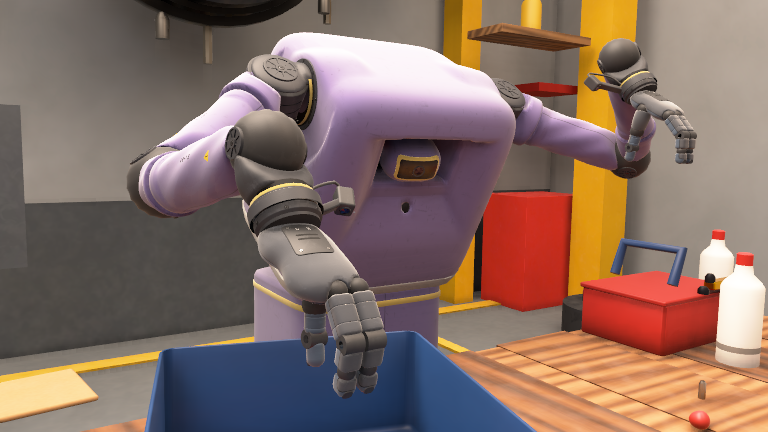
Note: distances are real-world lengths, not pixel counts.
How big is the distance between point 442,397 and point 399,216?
1.735ft

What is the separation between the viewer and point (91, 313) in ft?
7.589

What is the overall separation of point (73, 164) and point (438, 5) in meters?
1.829

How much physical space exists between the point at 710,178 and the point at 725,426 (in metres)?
2.280

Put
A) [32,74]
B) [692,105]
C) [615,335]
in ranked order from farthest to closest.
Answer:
1. [692,105]
2. [32,74]
3. [615,335]

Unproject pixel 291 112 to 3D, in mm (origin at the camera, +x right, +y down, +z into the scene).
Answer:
(-155, -174, 1028)

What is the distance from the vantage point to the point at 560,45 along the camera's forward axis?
2818 mm

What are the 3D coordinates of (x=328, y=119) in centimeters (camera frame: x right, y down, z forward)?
(-9.0, -15.7, 99.4)

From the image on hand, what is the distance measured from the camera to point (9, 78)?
2.106m

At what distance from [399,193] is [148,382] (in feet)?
4.195

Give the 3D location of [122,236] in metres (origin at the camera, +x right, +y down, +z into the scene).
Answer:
(-1.002, 0.079, 2.346)

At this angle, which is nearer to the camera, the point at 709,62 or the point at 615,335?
the point at 615,335

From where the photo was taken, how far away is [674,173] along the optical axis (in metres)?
2.922

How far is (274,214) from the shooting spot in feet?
1.658

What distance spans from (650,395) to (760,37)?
229.2cm

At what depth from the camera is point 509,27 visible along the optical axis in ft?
8.317

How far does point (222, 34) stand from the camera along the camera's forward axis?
2481 millimetres

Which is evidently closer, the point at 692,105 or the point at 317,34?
the point at 317,34

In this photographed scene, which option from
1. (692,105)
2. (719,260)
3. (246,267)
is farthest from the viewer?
(692,105)

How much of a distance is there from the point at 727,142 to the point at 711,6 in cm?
61.6

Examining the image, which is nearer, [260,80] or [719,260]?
[260,80]

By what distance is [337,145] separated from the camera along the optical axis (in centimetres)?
99.0

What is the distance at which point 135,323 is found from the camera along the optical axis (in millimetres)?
2402
